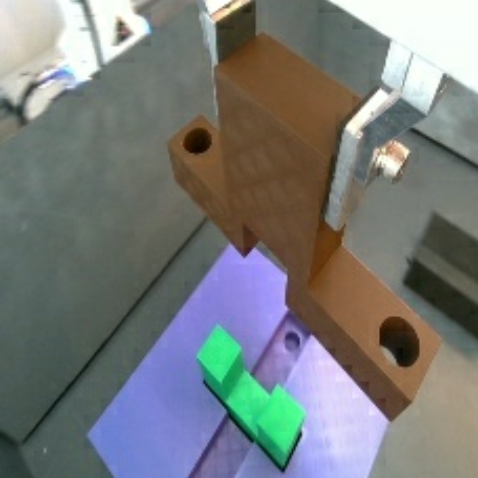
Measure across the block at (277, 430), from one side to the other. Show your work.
Physical size ≈ 4.7 cm
Edges: (267, 451), (292, 401)
Size in the image = √((292 - 267)² + (451 - 401)²) = 56 px
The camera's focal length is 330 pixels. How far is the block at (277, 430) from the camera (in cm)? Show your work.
Distance = focal length · physical size / size in the image = 330 · 4.7 / 56 = 27.7 cm
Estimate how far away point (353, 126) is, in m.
0.110
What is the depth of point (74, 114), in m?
0.394
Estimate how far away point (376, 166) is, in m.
0.115
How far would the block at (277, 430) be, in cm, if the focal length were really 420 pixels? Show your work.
Distance = focal length · physical size / size in the image = 420 · 4.7 / 56 = 35.2 cm
